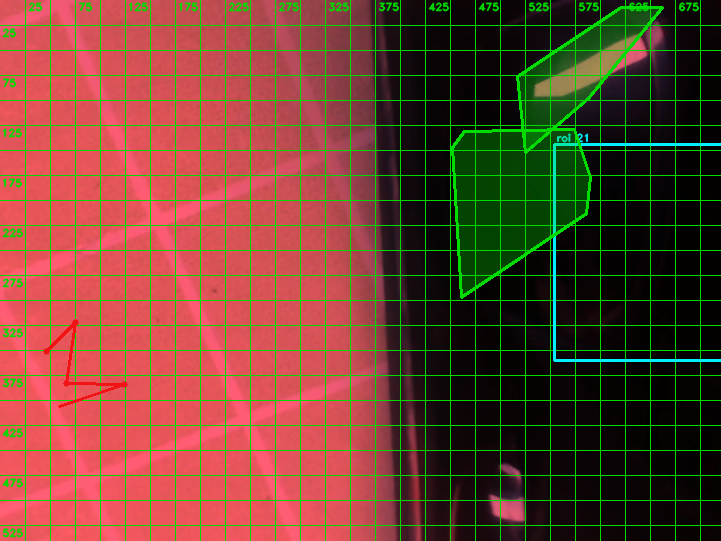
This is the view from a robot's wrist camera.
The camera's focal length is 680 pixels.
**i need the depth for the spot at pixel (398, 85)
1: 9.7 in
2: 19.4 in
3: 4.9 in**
3

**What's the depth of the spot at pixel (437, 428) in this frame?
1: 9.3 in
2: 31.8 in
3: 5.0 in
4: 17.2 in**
3

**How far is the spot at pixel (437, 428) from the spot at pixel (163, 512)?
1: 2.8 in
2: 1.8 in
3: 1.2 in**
1

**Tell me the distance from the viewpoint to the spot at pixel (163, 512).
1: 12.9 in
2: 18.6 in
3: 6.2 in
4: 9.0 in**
3

